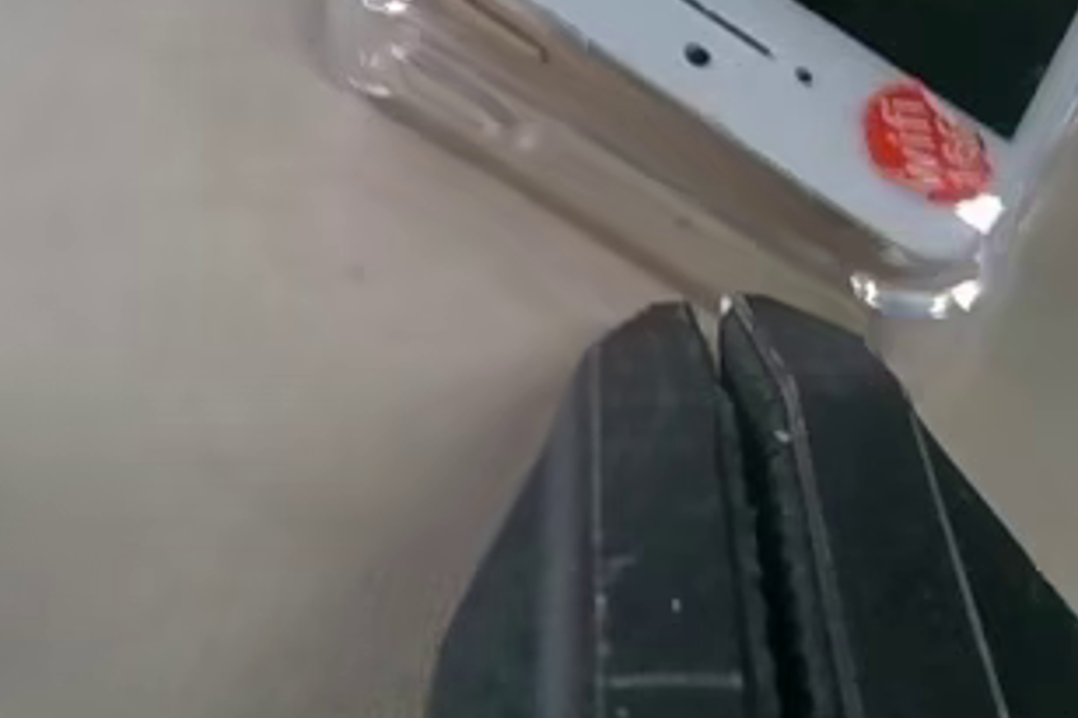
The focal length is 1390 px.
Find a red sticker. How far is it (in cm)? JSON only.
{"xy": [925, 148], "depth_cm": 11.6}
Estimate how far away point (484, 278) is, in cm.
10.9
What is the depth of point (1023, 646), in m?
0.063
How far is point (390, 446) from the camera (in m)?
0.099
